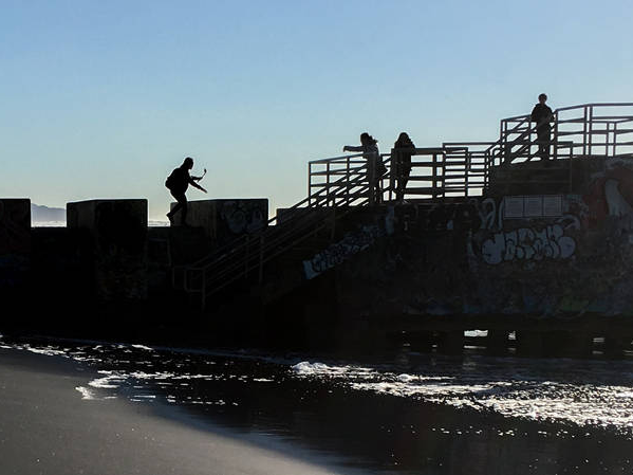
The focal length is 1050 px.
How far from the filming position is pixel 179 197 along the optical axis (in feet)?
75.7

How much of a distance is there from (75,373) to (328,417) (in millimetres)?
4387

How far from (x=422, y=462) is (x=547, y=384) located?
21.5ft

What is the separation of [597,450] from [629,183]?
1104cm

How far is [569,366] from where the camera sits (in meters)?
18.1

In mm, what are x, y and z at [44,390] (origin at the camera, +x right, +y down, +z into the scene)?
(-3081, 1739, 11981)

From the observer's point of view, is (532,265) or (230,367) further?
(532,265)

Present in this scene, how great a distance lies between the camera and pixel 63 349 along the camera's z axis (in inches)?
712

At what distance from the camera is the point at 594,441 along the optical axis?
10.4 m

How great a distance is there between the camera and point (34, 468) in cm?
756

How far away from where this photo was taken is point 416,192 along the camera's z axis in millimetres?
20718

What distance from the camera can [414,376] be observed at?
16.1 metres

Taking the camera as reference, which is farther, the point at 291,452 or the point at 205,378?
the point at 205,378

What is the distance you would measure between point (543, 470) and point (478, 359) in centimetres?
1026

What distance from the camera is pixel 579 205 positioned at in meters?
20.1

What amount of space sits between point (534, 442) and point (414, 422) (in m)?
1.50

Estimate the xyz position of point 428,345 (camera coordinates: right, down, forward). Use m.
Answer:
(2.23, 2.14, 20.77)

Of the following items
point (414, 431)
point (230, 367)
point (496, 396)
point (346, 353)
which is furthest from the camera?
point (346, 353)

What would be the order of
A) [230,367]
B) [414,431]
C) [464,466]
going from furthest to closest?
[230,367] → [414,431] → [464,466]

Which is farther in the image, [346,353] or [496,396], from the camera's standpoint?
[346,353]

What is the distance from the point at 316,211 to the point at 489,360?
4.74 metres

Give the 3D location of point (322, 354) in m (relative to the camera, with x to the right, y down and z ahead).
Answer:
(0.12, 2.15, 19.18)

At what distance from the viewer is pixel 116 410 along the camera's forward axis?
11.0 m
